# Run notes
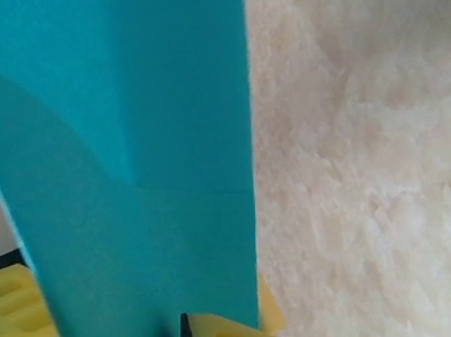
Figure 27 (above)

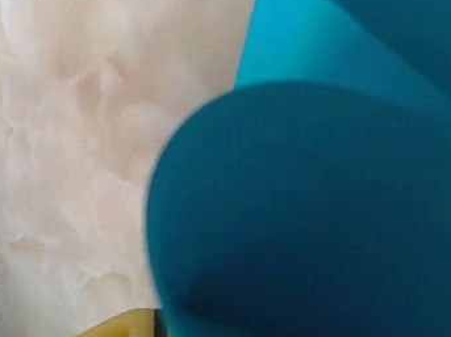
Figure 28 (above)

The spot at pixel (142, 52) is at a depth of 8.0 cm.
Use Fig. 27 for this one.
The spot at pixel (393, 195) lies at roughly 37.3 cm from the camera.
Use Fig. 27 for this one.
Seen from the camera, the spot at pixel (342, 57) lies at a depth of 41.8 cm.
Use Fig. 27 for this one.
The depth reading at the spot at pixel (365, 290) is 43.1 cm.
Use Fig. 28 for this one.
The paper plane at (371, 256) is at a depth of 5.7 cm.
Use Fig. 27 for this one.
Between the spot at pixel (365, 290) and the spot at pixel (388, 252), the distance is 5.4 cm.
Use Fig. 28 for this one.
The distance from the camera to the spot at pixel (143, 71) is 8.1 cm.
